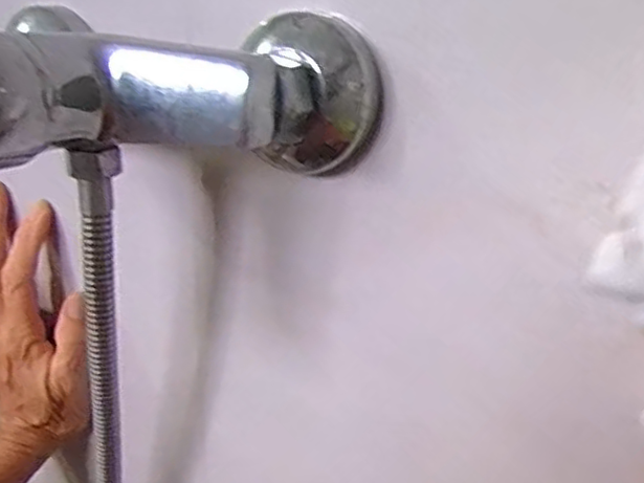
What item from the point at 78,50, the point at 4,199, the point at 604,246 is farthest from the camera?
the point at 4,199

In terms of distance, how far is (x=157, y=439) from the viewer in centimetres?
39.7

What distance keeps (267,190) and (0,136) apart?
11.8 centimetres

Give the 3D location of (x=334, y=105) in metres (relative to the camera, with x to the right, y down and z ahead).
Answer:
(0.005, -0.054, 0.276)

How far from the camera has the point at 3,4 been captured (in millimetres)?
301

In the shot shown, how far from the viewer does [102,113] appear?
256 millimetres

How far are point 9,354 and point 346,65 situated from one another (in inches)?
10.14

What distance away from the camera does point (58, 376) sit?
385 millimetres

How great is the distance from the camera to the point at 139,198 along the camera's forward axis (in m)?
0.376

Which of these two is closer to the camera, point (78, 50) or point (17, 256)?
point (78, 50)

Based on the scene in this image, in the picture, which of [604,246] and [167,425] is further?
[167,425]

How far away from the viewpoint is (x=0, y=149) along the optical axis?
0.748 feet

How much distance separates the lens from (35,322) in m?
0.385

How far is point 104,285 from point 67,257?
0.139 metres

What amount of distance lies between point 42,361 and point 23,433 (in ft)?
0.151

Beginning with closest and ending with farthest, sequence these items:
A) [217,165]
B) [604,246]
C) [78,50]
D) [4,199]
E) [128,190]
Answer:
[604,246], [78,50], [217,165], [128,190], [4,199]

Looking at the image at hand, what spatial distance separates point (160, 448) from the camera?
1.301 ft

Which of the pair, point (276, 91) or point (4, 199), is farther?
point (4, 199)

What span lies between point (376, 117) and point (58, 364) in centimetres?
23.6

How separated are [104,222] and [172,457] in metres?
0.169

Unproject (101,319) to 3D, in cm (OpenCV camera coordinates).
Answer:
(-10.3, 3.6, 31.5)

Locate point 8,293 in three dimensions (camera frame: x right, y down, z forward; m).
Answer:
(-0.179, 0.030, 0.382)

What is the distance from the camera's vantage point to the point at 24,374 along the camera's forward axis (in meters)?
0.389
